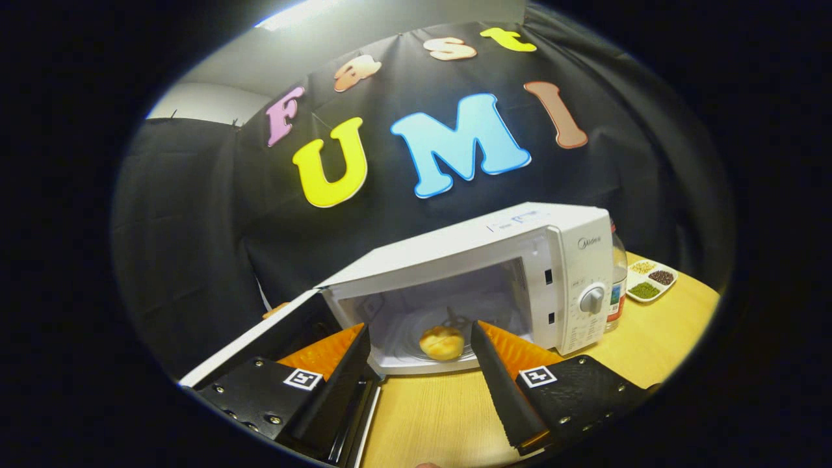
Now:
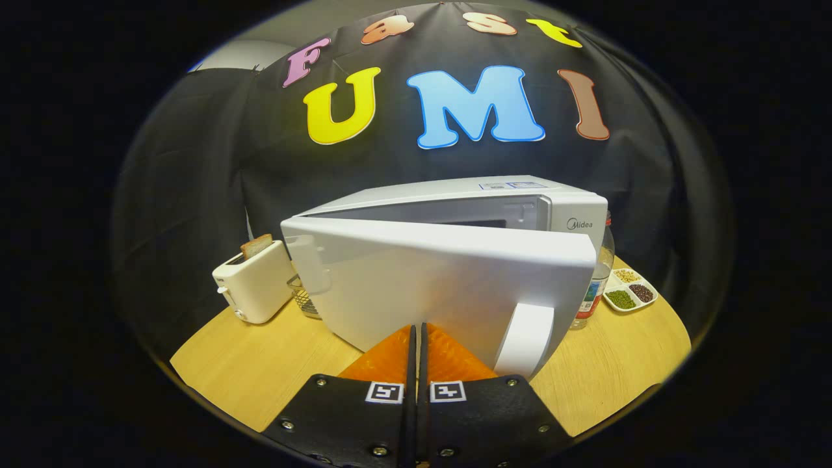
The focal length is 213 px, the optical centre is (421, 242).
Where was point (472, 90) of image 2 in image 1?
[453, 127]
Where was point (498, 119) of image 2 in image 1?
[485, 152]
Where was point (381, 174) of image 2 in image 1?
[387, 229]
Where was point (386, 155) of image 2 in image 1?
[387, 209]
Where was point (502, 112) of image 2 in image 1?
[486, 144]
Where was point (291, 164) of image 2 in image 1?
[295, 229]
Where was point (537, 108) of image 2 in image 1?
[516, 131]
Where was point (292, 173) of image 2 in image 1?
[297, 237]
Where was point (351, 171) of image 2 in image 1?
[356, 230]
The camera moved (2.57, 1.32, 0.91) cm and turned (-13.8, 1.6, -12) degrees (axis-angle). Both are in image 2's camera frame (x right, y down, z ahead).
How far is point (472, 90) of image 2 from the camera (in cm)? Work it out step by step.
In image 1: (453, 127)
Lens distortion: too large to triangulate
Depth ≈ 42.4 cm
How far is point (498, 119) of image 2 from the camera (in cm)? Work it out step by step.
In image 1: (485, 152)
Lens distortion: too large to triangulate
Depth ≈ 44.4 cm
